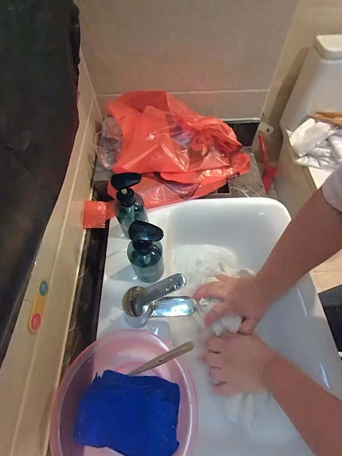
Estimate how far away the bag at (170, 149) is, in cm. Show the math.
Edges: (112, 168), (250, 167)
Actual span ≈ 36.9 cm
Span in the image = √((250 − 112)² + (168 − 167)²) = 138 px
Focal length ≈ 230 px
Depth = focal length × actual span / span in the image = 230 × 36.9 / 138 = 61.5 cm
